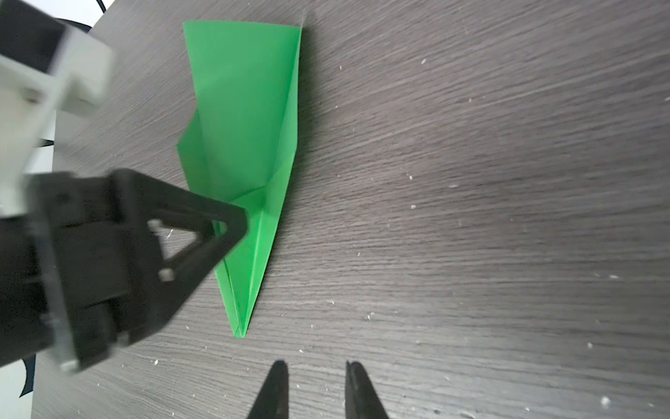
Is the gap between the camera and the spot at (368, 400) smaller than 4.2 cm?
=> No.
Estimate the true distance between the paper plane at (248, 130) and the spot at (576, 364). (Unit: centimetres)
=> About 19.8 cm.
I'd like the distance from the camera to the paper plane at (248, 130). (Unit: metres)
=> About 0.207 m.
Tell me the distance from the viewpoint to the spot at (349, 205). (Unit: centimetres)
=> About 18.6 cm.
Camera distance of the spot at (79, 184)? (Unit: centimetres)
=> About 11.4 cm.
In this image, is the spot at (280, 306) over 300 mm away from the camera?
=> No.
